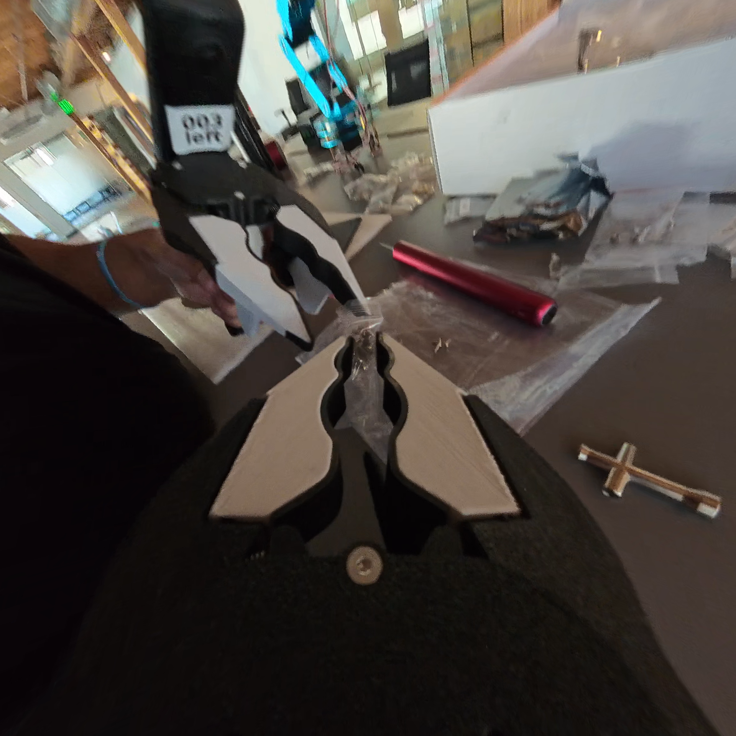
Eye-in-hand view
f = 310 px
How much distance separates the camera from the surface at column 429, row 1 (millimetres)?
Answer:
3361
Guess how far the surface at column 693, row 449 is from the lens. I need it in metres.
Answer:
0.135
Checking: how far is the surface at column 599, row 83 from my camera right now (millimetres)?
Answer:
215
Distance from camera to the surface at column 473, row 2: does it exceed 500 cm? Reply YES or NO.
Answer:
NO
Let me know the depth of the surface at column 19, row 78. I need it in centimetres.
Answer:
496.8
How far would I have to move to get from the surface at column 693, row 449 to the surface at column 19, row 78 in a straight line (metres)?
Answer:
8.858
